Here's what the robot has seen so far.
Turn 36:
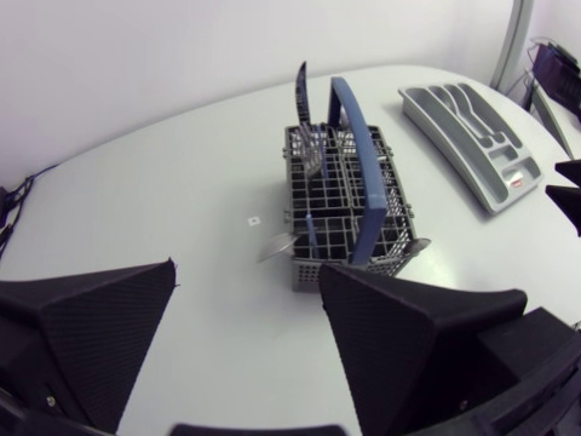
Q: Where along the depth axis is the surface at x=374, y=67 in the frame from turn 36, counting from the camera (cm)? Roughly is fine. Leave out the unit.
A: 75
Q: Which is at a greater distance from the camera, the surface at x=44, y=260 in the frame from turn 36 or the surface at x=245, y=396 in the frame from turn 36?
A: surface at x=44, y=260 in the frame from turn 36
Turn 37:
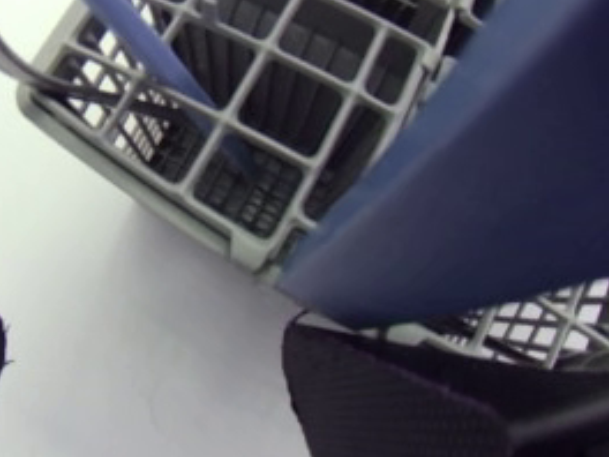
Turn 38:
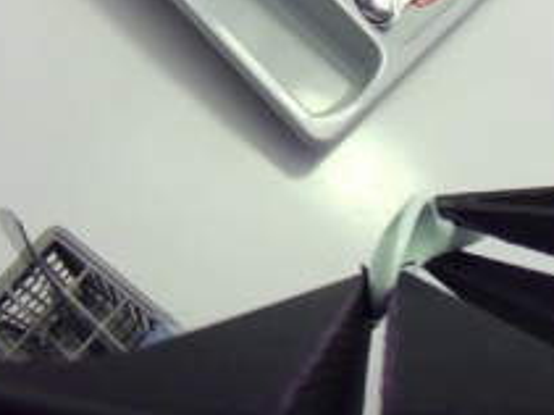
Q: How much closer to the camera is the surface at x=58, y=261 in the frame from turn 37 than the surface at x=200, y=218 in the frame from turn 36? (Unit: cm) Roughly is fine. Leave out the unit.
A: 25
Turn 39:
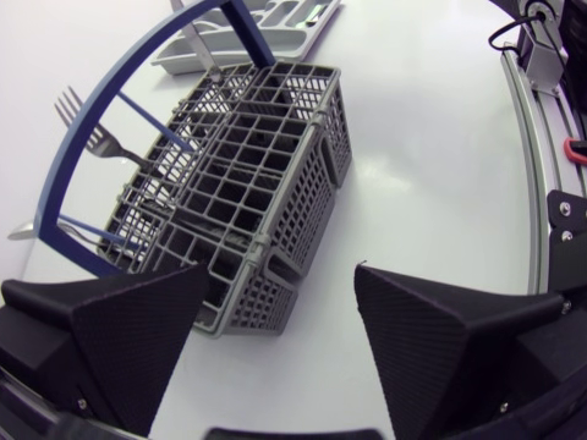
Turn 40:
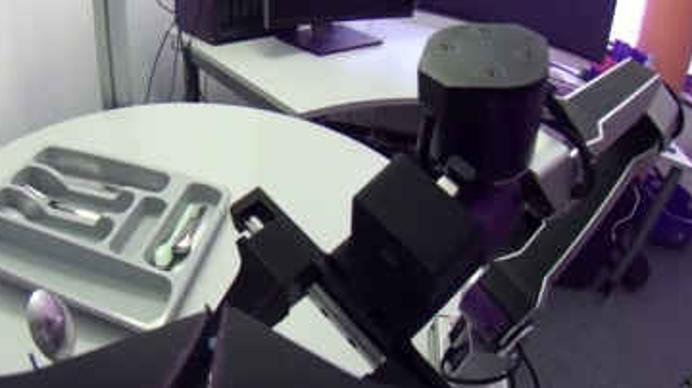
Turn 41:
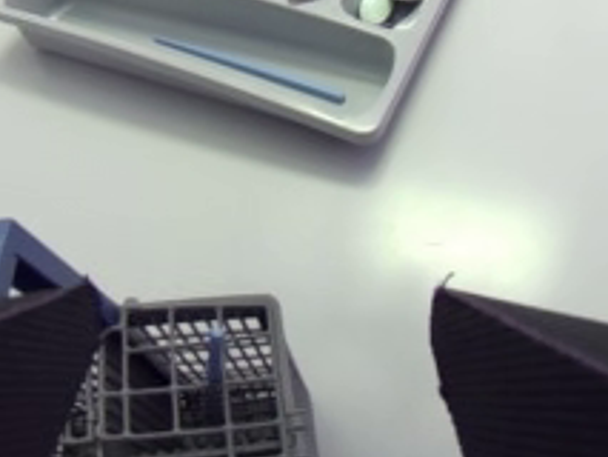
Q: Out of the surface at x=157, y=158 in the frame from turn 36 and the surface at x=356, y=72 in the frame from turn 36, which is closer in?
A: surface at x=157, y=158 in the frame from turn 36
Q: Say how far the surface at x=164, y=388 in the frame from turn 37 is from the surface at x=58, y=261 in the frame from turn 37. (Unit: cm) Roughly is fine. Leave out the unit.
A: 7
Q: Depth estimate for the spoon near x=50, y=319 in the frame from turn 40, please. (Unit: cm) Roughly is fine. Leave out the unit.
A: 25
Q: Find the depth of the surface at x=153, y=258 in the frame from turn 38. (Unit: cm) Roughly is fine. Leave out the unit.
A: 35
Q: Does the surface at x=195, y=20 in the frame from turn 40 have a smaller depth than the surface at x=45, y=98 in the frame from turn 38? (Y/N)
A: N
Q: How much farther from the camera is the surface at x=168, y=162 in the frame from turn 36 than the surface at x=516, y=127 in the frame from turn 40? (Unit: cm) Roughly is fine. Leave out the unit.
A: 36
